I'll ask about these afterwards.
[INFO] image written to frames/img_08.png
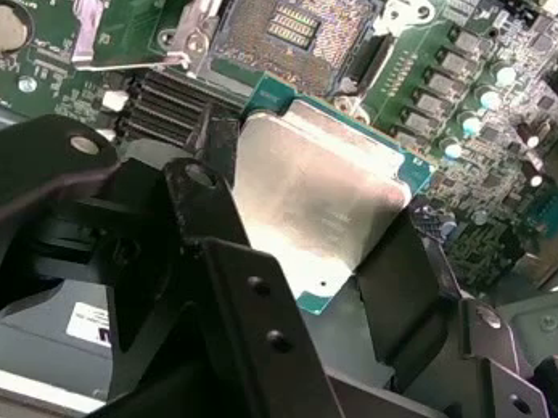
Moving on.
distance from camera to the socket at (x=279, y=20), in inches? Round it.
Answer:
11 in.
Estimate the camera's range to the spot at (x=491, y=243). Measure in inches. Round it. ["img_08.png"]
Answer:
13 in.
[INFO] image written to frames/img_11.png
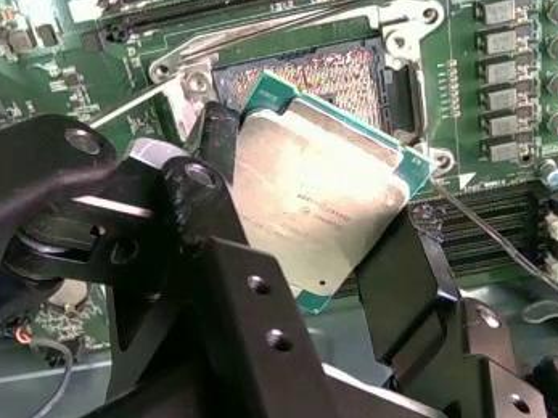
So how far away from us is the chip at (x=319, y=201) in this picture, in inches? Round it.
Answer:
6 in.
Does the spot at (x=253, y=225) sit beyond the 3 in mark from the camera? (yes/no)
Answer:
Yes.
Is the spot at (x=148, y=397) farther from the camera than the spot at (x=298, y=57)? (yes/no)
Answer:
No.
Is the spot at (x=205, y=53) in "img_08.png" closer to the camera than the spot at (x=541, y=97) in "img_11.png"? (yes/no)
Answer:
No.
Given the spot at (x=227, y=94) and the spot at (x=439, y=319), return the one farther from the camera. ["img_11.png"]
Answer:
The spot at (x=227, y=94).
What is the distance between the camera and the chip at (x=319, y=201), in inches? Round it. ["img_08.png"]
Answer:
6 in.
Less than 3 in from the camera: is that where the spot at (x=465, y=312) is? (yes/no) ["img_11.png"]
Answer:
No.
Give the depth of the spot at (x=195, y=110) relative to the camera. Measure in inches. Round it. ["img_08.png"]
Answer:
12 in.
